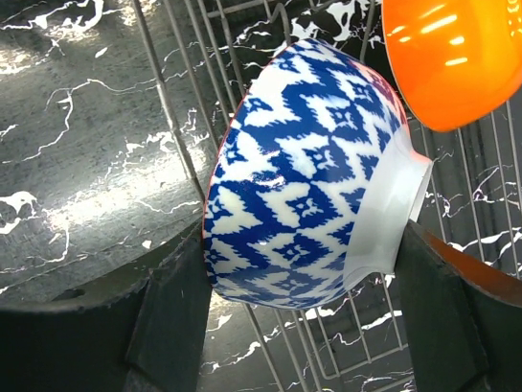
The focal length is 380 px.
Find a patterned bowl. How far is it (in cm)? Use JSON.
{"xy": [320, 178], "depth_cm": 10.9}
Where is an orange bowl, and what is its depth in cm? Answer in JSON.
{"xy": [465, 6], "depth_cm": 18.8}
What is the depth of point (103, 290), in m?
0.075
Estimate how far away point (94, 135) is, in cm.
26.7
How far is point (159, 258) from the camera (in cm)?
9.8
